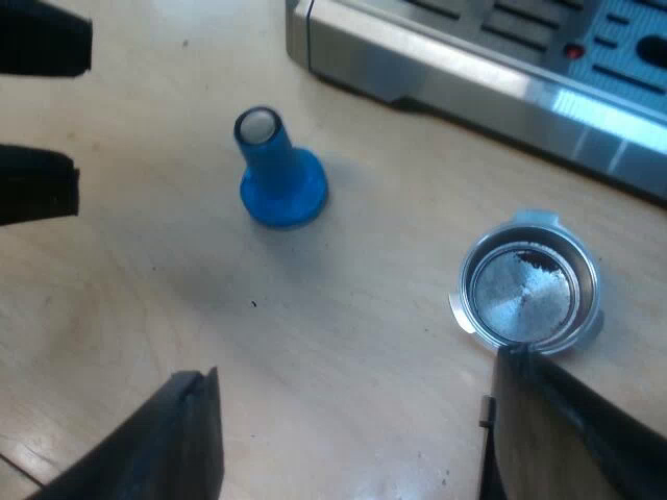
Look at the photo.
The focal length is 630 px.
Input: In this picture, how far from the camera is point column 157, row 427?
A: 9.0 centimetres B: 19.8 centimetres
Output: A
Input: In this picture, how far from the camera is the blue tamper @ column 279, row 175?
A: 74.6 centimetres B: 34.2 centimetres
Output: B
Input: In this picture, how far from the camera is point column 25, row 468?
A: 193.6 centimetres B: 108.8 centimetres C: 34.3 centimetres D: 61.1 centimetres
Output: C
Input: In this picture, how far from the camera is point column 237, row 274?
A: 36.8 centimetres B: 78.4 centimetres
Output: A
